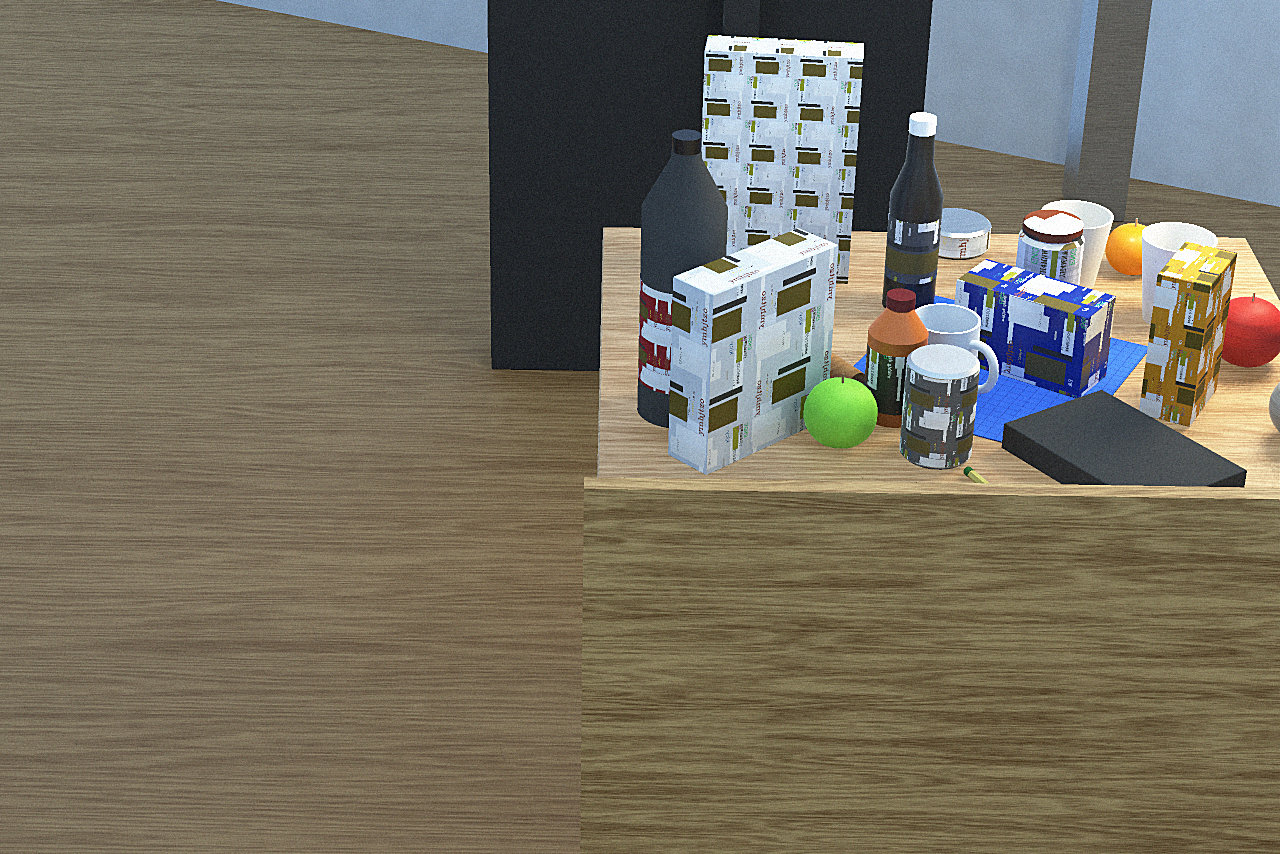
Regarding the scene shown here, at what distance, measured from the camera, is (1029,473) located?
243.2 cm

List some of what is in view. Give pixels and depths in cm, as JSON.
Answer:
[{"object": "bottle", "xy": [915, 217], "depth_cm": 268.6}]

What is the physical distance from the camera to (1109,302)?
2563mm

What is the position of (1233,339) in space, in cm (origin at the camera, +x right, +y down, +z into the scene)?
(64.8, -9.6, 261.2)

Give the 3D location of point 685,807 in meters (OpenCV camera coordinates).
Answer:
(0.043, 0.358, 2.250)

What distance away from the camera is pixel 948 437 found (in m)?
2.413

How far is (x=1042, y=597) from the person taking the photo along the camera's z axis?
2139 millimetres

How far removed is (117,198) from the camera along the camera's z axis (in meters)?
4.966

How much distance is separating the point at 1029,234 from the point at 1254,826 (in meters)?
0.742

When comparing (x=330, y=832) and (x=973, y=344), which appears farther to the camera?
(x=330, y=832)

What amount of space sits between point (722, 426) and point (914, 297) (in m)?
0.247

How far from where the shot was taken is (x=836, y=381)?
2.450 m

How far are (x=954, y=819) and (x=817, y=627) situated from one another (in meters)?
0.257

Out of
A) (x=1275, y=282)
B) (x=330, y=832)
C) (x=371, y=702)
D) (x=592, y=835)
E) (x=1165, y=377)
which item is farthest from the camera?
(x=1275, y=282)

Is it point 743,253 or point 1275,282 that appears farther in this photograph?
point 1275,282

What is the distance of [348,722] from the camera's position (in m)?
3.368

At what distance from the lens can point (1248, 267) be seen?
9.462 feet

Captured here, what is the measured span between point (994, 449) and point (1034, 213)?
1.198 ft
